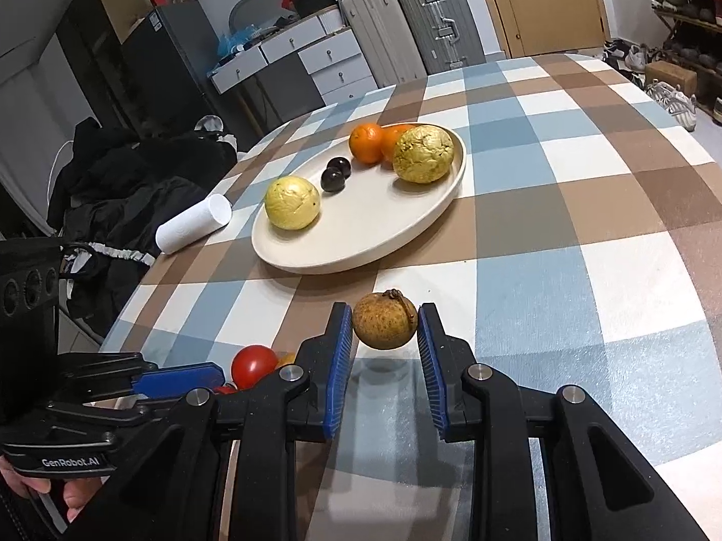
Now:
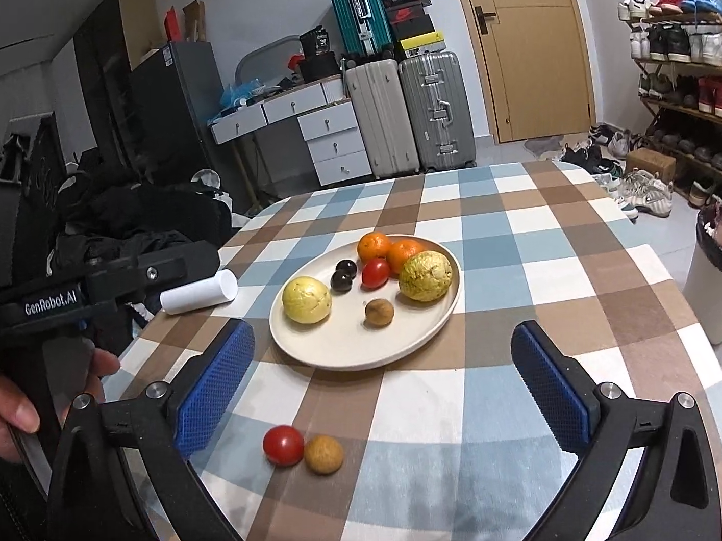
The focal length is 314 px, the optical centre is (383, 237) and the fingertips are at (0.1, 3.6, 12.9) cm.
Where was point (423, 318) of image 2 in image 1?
[422, 203]
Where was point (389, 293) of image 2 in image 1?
[384, 183]
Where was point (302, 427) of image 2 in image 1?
[281, 346]
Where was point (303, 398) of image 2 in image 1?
[286, 314]
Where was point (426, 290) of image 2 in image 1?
[417, 162]
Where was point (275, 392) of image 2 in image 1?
[258, 311]
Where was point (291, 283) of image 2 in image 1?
[271, 184]
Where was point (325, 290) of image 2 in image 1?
[310, 187]
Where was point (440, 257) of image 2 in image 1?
[436, 129]
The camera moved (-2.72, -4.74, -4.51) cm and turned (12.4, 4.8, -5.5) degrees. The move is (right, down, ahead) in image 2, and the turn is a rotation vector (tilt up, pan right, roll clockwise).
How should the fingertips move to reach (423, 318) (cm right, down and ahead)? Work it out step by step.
Same point in image 1: (422, 203)
Lens distortion: small
Without the rotation = (422, 203) rotated by (-12.4, -4.8, 5.5) degrees = (395, 274)
Disparity in y = 274 - 318 = -44 px
Pixels from centre = 274 - 237 = 37 px
Depth = (focal length * move down - pixels from centre * move ahead) / disparity = (314 * (-4.74) - 37 * (-4.51)) / (-44) = (-1488.36 - (-166.87)) / (-44) = -1321.49 / (-44) = 30.0 cm
Right of the camera ≈ 4.0 cm
Down from the camera ≈ 8.0 cm
Offset = (right, down, depth) - fingertips = (4.0, 8.0, 30.0) - (0.1, 3.6, 12.9) = (3.9, 4.4, 17.1) cm
Would closing now pinch that exact spot? no
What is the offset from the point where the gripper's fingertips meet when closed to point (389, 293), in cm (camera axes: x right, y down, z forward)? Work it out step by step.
Same point in image 1: (384, 183)
Lens distortion: small
Without the rotation = (384, 183) rotated by (-12.4, -4.8, 5.5) degrees = (360, 250)
Disparity in y = 250 - 293 = -43 px
Pixels from centre = 250 - 237 = 13 px
Depth = (focal length * move down - pixels from centre * move ahead) / disparity = (314 * (-4.74) - 13 * (-4.51)) / (-43) = (-1488.36 - (-58.63)) / (-43) = -1429.73 / (-43) = 33.2 cm
Right of the camera = (x - centre x) * depth / focal length = (389 - 383) * 33.2 / 314 = 0.6 cm
Down from the camera = (y - centre y) * depth / focal length = (293 - 237) * 33.2 / 314 = 5.9 cm
Offset = (right, down, depth) - fingertips = (0.6, 5.9, 33.2) - (0.1, 3.6, 12.9) = (0.5, 2.3, 20.3) cm
Would closing now pinch that exact spot? no
